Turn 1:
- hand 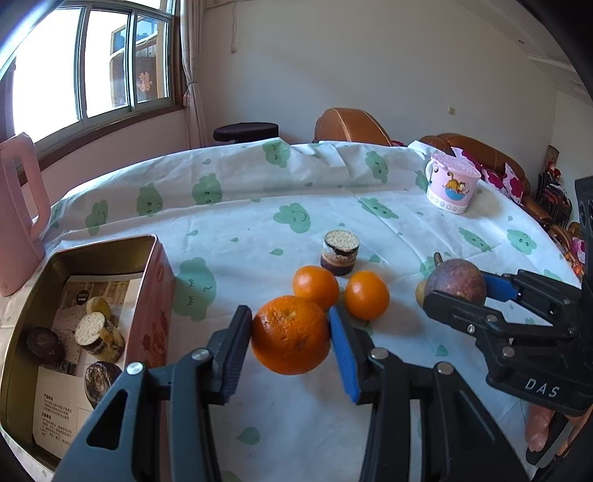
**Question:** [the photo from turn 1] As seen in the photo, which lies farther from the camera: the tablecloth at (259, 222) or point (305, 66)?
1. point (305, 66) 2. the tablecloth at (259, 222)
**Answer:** 1.

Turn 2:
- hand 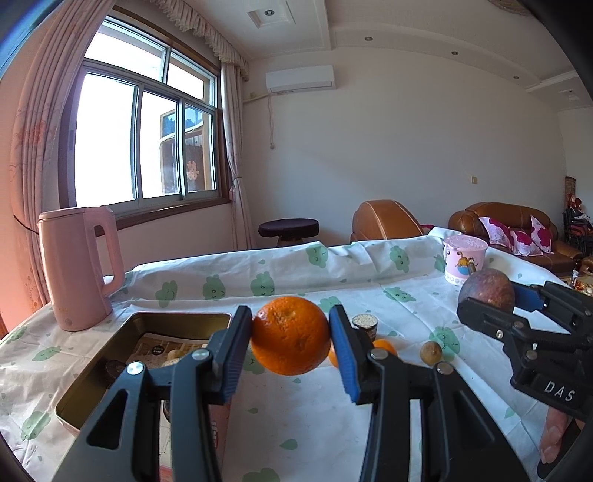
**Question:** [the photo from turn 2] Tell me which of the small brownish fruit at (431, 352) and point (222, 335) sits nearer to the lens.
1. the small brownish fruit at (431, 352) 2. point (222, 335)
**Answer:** 2.

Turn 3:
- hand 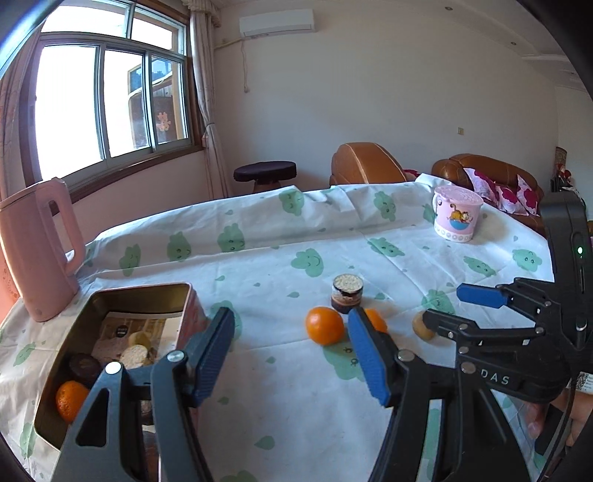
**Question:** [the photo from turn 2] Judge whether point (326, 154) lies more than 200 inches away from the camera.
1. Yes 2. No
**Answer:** 2.

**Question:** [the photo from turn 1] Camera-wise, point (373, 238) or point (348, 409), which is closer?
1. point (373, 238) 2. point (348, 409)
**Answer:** 2.

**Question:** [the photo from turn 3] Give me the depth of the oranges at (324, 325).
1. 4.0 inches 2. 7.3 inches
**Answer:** 2.

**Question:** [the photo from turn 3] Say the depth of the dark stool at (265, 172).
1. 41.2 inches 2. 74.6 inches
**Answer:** 2.

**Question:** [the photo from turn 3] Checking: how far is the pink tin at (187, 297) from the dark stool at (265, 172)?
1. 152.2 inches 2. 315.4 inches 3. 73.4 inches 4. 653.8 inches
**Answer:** 3.

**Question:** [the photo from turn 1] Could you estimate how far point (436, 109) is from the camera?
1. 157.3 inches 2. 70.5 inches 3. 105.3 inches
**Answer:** 2.

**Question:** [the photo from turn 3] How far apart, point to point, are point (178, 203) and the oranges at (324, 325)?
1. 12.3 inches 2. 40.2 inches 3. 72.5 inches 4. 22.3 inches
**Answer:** 3.

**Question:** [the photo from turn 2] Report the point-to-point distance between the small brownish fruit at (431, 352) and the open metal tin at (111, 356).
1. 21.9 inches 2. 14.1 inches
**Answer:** 2.

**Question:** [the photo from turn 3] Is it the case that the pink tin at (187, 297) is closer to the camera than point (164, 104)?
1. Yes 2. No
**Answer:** 1.

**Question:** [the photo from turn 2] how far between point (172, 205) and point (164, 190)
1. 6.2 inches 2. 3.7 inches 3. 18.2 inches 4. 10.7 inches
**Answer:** 1.

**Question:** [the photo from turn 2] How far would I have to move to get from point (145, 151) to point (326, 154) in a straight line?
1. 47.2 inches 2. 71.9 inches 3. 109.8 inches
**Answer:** 2.

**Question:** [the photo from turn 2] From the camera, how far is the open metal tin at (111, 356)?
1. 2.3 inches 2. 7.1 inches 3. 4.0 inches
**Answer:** 2.

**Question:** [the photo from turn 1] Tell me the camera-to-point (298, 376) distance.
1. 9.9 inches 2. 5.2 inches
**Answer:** 2.

